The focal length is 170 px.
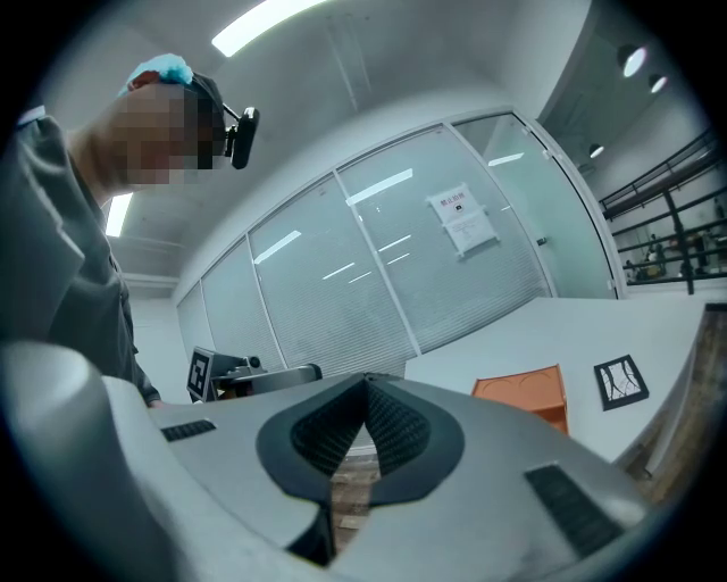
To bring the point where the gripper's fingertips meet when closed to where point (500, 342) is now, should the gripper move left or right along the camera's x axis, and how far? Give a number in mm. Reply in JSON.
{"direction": "right", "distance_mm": 671}

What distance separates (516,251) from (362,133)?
64.89 inches

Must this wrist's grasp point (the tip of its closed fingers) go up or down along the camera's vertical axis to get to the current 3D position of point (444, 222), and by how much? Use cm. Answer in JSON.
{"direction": "up", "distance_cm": 51.2}

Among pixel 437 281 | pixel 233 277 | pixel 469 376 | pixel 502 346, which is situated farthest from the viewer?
pixel 233 277

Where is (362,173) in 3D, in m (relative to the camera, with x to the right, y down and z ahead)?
(0.001, -0.953, 1.271)

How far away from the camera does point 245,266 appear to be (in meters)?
1.544

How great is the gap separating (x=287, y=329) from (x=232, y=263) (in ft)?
3.416

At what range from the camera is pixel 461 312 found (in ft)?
3.440

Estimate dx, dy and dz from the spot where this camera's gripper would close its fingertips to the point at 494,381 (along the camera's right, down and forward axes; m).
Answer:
(0.390, 0.219, 0.282)

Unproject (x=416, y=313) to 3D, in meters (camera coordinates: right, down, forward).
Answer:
(0.363, 0.171, 1.126)

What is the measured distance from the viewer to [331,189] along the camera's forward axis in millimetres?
1336

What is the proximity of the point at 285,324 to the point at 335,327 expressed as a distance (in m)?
0.471

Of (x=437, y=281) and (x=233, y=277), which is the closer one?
(x=437, y=281)

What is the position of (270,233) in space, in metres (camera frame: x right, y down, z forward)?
(-0.873, -0.517, 1.477)

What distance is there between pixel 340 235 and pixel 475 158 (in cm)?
128.1

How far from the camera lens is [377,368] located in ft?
3.822

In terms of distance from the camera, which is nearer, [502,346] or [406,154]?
[502,346]

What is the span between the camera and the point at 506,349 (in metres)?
0.604

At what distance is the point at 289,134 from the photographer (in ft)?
4.886

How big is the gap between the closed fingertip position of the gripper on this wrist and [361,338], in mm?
1143

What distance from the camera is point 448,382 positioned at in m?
0.633

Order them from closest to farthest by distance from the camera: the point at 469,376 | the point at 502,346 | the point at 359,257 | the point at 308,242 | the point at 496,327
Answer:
the point at 469,376
the point at 502,346
the point at 496,327
the point at 359,257
the point at 308,242

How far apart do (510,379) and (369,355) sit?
36.84 inches

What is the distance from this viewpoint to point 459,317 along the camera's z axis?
1.051m

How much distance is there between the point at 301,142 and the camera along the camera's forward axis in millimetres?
1453

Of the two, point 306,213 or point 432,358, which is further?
point 306,213

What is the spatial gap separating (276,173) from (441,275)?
74.29 inches
